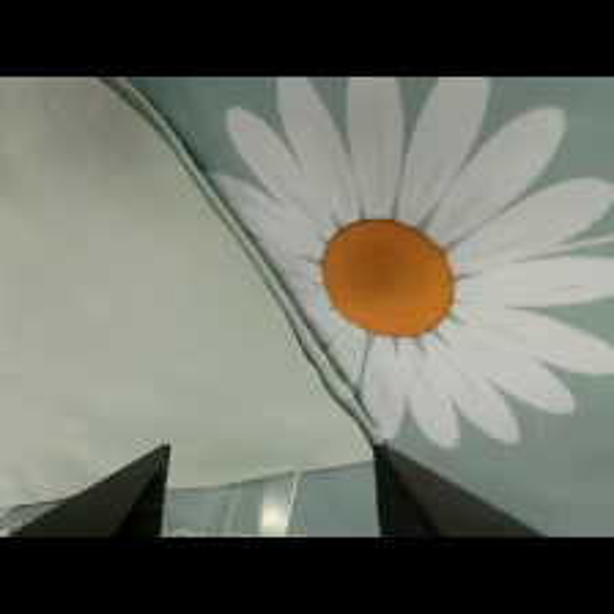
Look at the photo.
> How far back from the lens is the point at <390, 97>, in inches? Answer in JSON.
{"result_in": 6.3}
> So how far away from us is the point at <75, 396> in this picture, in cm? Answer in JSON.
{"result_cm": 31.3}
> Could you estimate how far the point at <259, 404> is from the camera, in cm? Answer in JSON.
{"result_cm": 25.6}
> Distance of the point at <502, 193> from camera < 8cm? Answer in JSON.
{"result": false}
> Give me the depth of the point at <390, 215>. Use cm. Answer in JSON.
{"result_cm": 18.0}
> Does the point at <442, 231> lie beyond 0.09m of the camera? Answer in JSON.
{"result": true}
